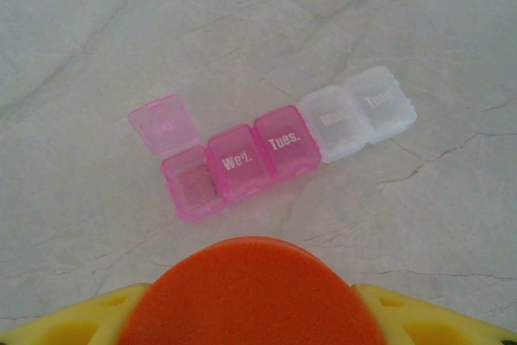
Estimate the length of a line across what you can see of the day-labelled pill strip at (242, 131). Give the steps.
True size ≈ 14.1 cm
Endpoints: (162, 166), (386, 69)
Size in pixels = √((386 − 162)² + (166 − 69)²) = 244 px
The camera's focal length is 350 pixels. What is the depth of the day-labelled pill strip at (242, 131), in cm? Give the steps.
Distance = focal length × true size ÷ size in pixels = 350 × 14.1 ÷ 244 = 20.2 cm
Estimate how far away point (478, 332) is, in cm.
6.6
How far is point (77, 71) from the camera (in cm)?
25.4
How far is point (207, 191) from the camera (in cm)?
19.5
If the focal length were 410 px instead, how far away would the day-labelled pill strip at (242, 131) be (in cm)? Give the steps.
Distance = focal length × true size ÷ size in pixels = 410 × 14.1 ÷ 244 = 23.7 cm
